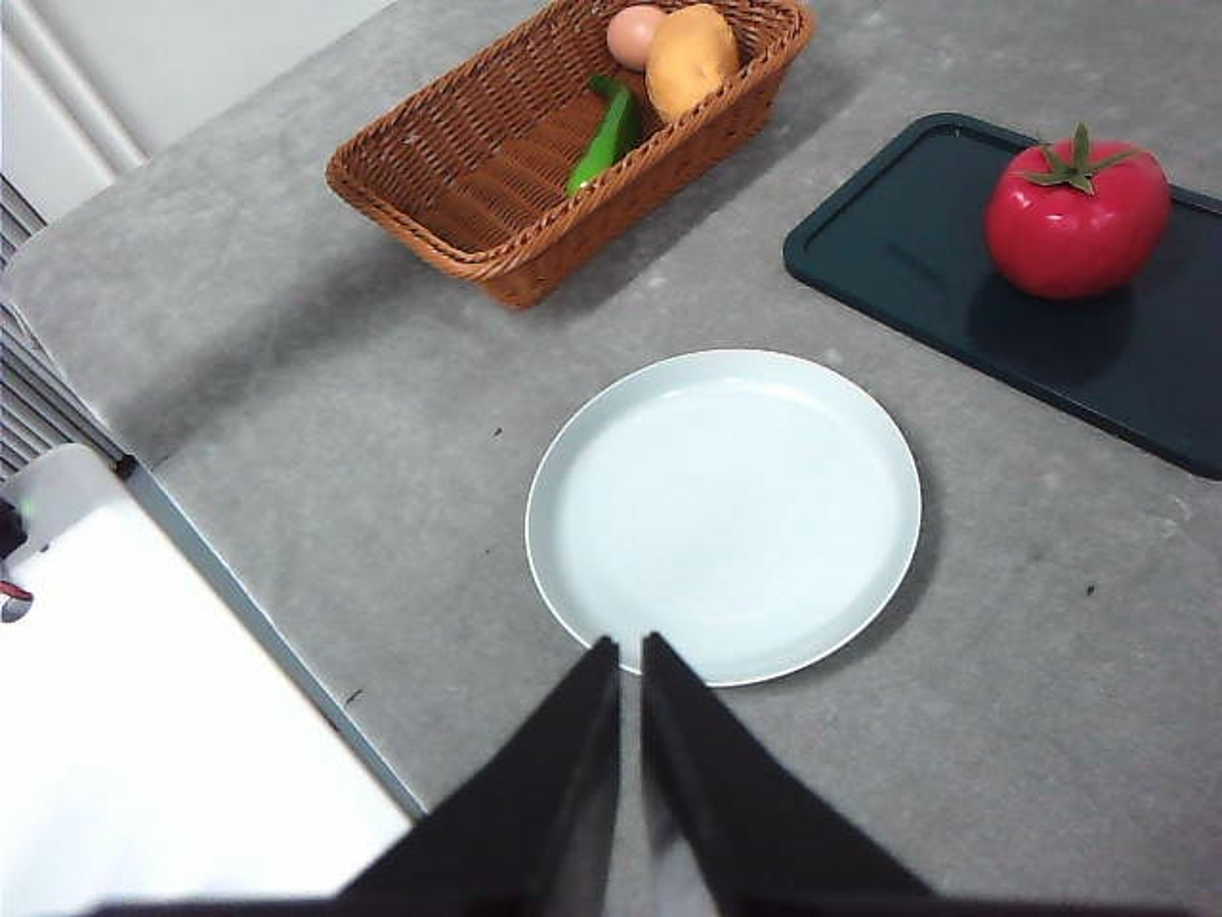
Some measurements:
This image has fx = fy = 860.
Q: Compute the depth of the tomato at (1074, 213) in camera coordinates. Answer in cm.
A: Around 39.8 centimetres
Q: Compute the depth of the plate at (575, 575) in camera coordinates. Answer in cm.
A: Around 40.9 centimetres
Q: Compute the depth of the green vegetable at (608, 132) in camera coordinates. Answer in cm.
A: Around 54.5 centimetres
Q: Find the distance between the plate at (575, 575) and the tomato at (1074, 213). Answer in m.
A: Around 0.286 metres
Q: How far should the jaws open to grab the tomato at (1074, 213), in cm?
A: Around 7.8 centimetres
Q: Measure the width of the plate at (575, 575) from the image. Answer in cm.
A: Around 18.4 centimetres
